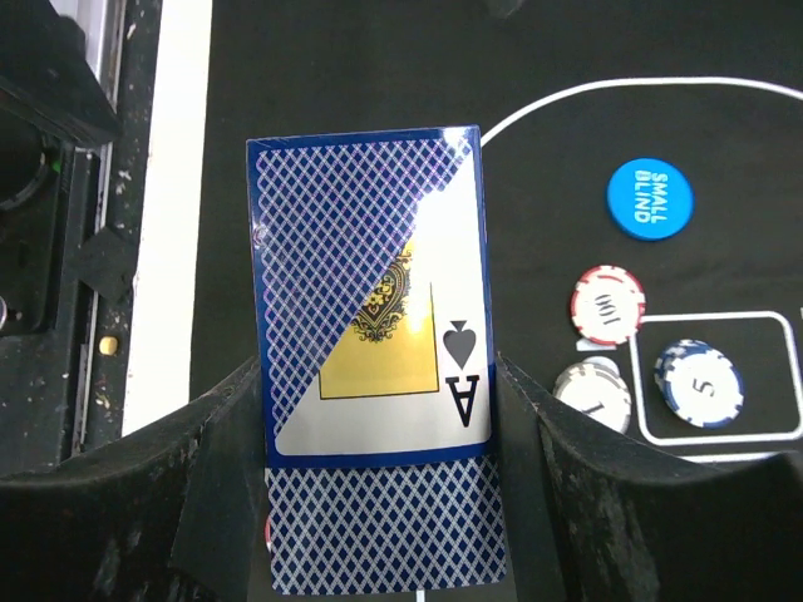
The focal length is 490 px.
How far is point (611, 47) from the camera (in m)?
0.31
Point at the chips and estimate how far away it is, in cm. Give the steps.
Position in the image: (606, 305)
Opposite edges: (574, 292), (640, 320)
Apparent span = √((640 - 574)² + (320 - 292)²) = 72 px
Actual span ≈ 4.0 cm
Distance = focal length × actual span / apparent span = 490 × 4.0 / 72 = 27.2 cm
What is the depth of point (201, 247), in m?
0.28
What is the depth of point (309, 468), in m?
0.13
